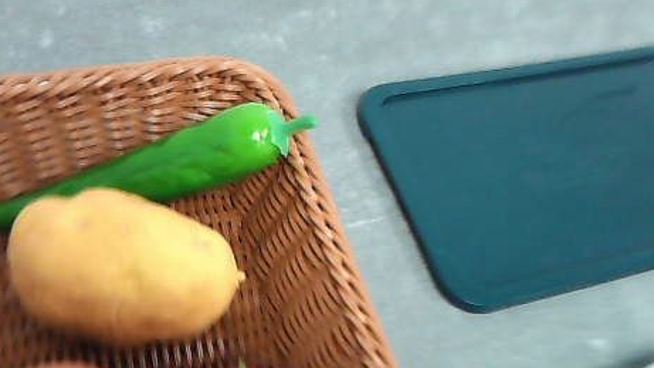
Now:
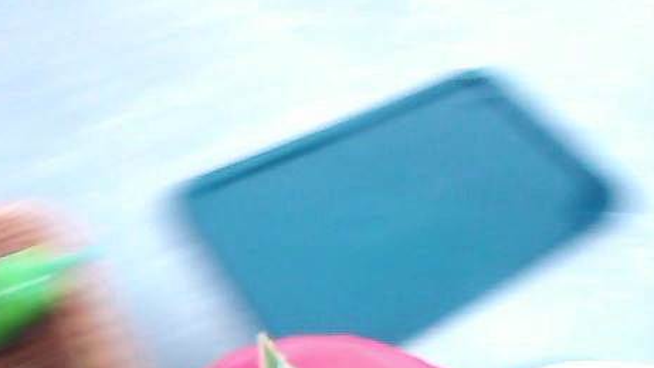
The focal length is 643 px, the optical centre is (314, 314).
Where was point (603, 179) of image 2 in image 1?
out of view
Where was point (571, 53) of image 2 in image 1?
out of view
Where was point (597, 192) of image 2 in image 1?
out of view
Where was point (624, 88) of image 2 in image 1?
out of view
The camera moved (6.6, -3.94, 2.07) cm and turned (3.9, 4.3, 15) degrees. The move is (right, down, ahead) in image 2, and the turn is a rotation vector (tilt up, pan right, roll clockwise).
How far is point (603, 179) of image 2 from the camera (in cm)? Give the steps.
In image 1: out of view, so can't triangulate
Depth by eye: about 45.4 cm
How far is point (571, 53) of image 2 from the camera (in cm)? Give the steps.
In image 1: out of view, so can't triangulate
Depth by eye: about 53.2 cm
